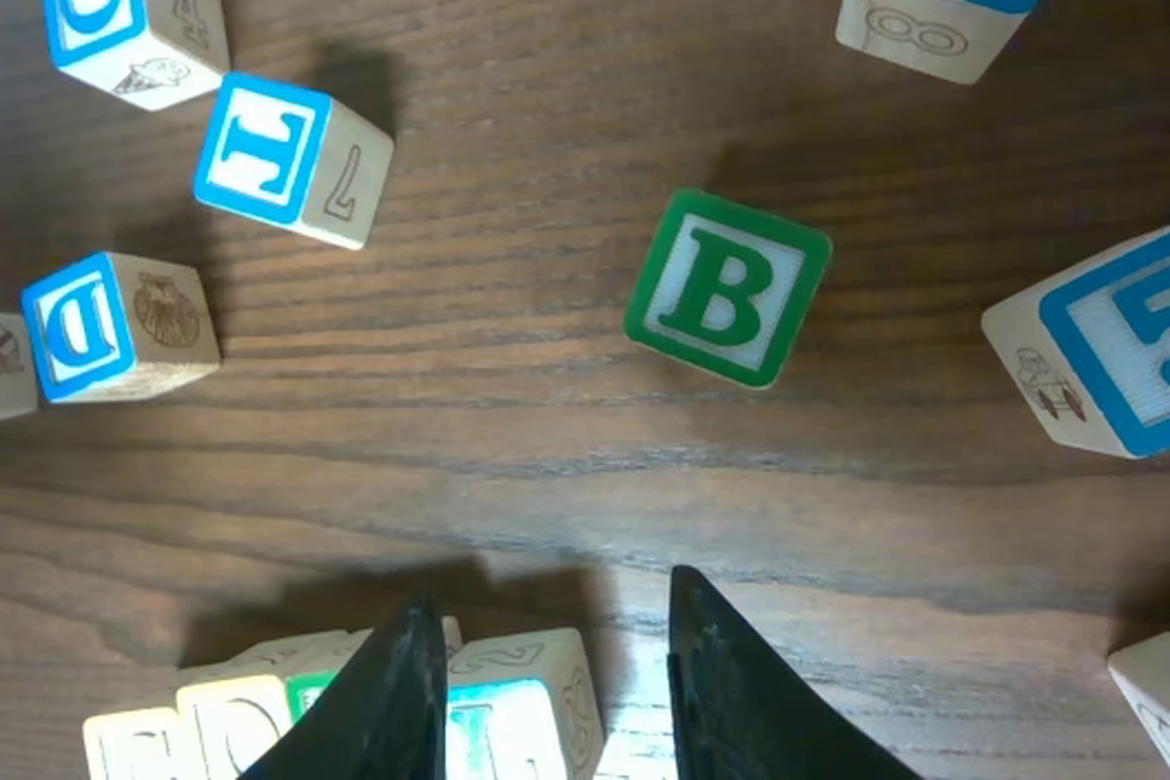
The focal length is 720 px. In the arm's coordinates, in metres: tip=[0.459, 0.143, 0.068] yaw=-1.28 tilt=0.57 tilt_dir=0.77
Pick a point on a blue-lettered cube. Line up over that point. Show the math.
Blue-lettered cube: pixel (114, 313)
Going straight down, the gripper lands at: (626, 550)
Gap right in the picture ≈ -0.117 m
Gap up in the picture ≈ 0.055 m
Picture right, in the arm's axes = (cos(yaw), sin(yaw)) = (cos(-1.28), sin(-1.28)) = (0.287, -0.958)
Picture up, in the arm's axes = (-sin(yaw), cos(yaw)) = (0.958, 0.287)
Move = gap right * picture right + gap up * picture up = -0.117 * (0.287, -0.958) + 0.055 * (0.958, 0.287) = (0.019, 0.128) m
Goal = tip + move = (0.459, 0.143) + (0.019, 0.128) = (0.478, 0.271) m
Length of the move = sqrt(0.019^2 + 0.128^2) = 0.129 m
Lined up already (within 0.02 m)? 0.129 >= 0.02, so no
